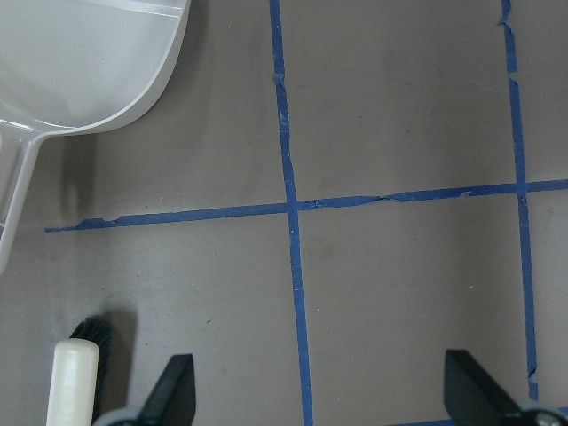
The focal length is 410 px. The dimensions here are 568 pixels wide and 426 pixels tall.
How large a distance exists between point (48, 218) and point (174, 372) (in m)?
0.349

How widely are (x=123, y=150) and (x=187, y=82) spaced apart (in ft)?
0.303

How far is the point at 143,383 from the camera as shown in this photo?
416 millimetres

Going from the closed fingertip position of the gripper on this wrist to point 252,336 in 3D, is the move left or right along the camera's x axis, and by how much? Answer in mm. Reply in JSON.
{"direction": "left", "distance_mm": 45}

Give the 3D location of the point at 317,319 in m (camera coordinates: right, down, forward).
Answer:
(0.032, 0.107, 0.418)

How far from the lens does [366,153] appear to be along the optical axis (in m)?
0.414

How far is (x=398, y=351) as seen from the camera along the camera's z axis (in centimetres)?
42.0

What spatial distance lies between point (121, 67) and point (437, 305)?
39.7 centimetres

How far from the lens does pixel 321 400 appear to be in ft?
1.376

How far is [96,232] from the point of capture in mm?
412

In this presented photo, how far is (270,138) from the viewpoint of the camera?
41.3 centimetres

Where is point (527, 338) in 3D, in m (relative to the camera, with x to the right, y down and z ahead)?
(0.248, 0.129, 0.422)

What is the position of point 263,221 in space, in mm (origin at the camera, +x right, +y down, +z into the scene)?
(-23, 9, 415)

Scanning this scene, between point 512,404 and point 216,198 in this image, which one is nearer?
point 512,404

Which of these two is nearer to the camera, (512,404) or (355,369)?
(512,404)

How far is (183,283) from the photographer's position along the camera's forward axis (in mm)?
415

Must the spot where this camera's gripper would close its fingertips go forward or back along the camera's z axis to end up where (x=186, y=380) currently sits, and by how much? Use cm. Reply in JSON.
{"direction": "back", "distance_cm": 2.5}

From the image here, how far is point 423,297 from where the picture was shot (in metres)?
0.419

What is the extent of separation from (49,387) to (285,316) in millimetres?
249

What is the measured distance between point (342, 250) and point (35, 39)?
14.51 inches

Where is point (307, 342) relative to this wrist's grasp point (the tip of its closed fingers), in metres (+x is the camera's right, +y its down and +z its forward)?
(0.010, 0.073, 0.258)

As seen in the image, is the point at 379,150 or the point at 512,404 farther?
the point at 379,150

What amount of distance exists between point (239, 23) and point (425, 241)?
28.7cm

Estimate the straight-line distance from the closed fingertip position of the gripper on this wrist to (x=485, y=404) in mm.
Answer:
63
